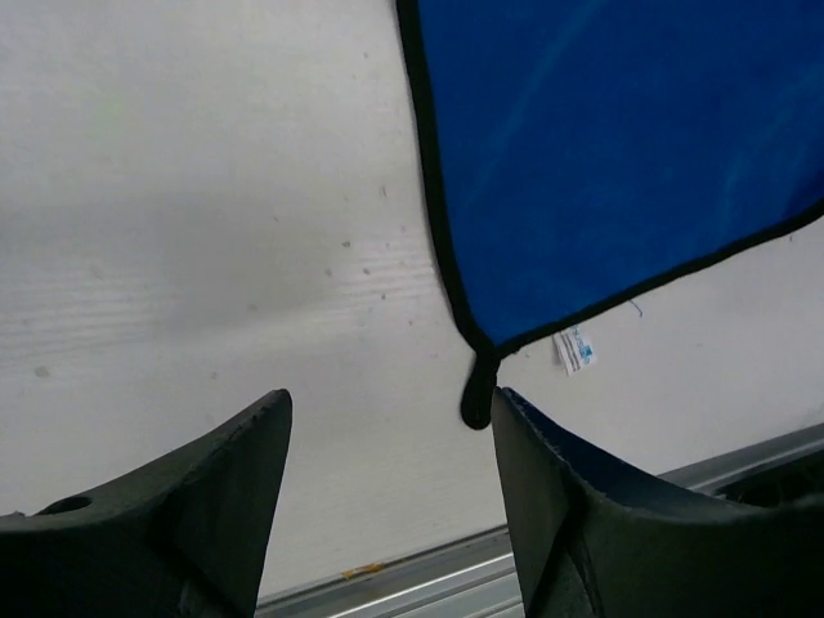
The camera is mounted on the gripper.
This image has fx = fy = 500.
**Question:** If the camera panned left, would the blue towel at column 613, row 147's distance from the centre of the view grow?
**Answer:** yes

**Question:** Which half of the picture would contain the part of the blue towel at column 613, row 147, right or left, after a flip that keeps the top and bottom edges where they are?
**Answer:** left

